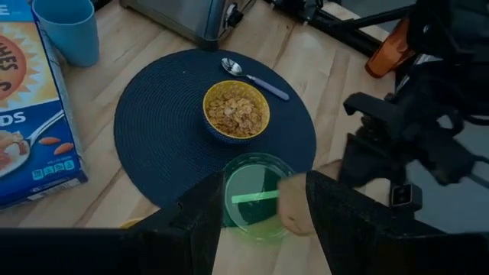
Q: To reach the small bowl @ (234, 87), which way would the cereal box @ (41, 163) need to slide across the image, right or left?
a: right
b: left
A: a: right
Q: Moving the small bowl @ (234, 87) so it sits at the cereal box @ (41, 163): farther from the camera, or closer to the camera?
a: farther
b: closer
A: b: closer
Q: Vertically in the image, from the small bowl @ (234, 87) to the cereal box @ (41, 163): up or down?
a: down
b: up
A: a: down
